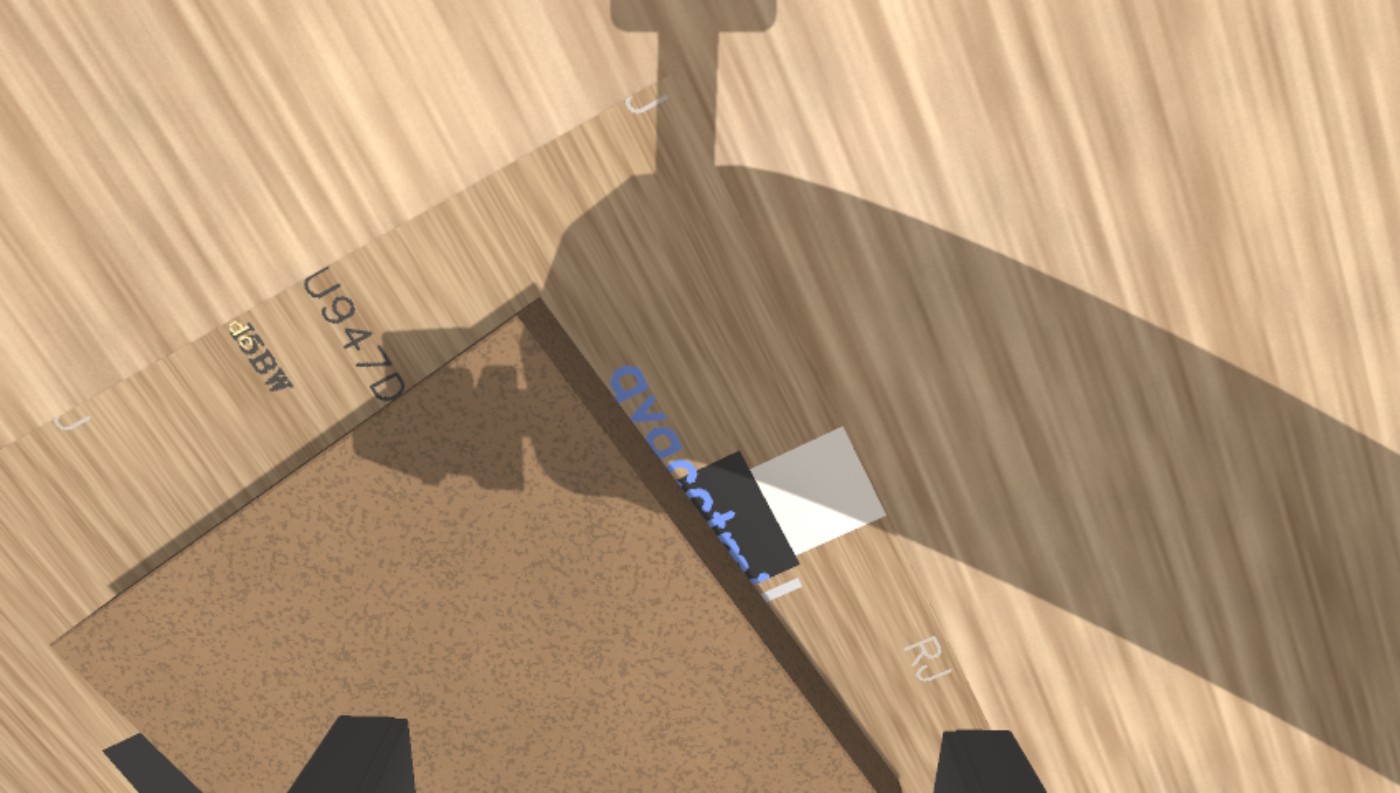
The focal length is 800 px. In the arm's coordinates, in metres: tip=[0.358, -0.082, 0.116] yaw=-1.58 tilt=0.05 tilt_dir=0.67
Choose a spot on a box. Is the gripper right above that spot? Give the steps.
Box: at (477, 608)
Spot straight below the gripper: (696, 467)
Error right in the picture ≈ -0.059 m
Error up in the picture ≈ -0.033 m
Picture right, in the arm's axes = (cos(yaw), sin(yaw)) = (cos(-1.58), sin(-1.58)) = (-0.009, -1.000)
Picture up, in the arm's axes = (-sin(yaw), cos(yaw)) = (1.000, -0.009)
Move = error right × picture right + error up × picture up = -0.059 × (-0.009, -1.000) + (-0.033) × (1.000, -0.009) = (-0.032, 0.059) m
Target = tip + move = (0.358, -0.082) + (-0.032, 0.059) = (0.326, -0.023) m
Distance to move = √((-0.032)² + 0.059²) = 0.067 m
Lined up (within 0.02 m)? 0.067 ≥ 0.02, so no
